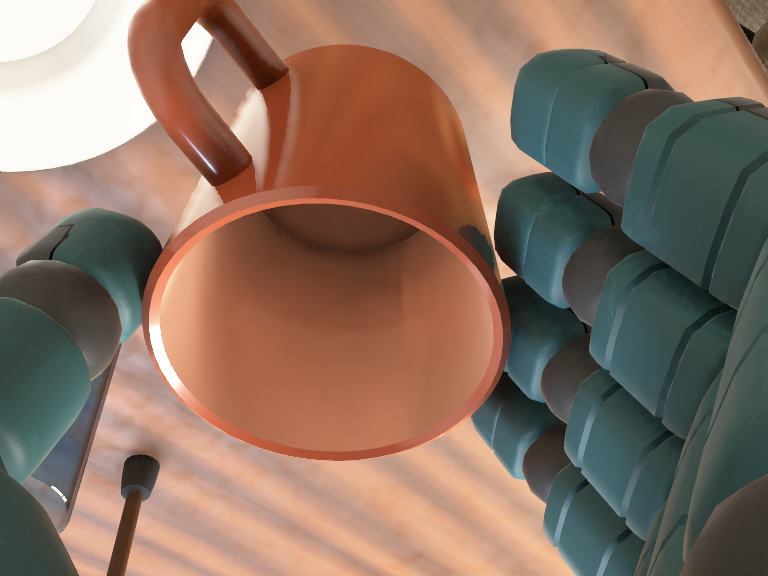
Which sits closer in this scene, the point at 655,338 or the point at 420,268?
the point at 655,338

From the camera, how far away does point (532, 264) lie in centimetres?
15.3

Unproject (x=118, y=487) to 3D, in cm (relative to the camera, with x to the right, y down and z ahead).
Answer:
(-22.0, 16.5, 57.5)

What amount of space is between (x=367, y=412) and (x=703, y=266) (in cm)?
11.1

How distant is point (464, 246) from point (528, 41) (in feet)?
0.894

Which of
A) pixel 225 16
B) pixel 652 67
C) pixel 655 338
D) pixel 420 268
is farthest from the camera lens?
pixel 652 67

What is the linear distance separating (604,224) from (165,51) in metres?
0.096

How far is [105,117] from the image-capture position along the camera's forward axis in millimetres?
368

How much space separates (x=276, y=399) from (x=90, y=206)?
276 millimetres

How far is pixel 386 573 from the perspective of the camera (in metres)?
0.687

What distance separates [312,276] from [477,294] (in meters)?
0.076

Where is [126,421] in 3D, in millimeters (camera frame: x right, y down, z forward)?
(-196, 102, 529)

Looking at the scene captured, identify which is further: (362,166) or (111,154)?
(111,154)

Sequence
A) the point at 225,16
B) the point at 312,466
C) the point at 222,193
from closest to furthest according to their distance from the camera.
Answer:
the point at 222,193 → the point at 225,16 → the point at 312,466

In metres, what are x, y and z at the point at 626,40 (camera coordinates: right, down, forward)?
(0.134, -0.136, 0.382)

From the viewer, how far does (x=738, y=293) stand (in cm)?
10.4

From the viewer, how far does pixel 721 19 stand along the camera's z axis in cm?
38.0

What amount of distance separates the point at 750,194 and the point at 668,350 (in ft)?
0.104

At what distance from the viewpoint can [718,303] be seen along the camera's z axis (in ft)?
0.382

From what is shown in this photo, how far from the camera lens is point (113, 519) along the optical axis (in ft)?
1.969

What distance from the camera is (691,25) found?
0.380m

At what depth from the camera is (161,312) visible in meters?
0.160

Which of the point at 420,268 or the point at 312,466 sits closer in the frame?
the point at 420,268
